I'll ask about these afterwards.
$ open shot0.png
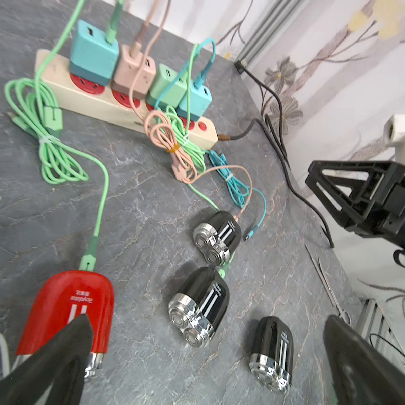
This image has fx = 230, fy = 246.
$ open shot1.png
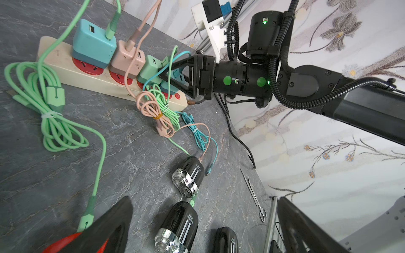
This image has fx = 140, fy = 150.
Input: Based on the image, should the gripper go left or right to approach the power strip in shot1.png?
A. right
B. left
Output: B
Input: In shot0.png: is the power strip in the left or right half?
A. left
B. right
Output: A
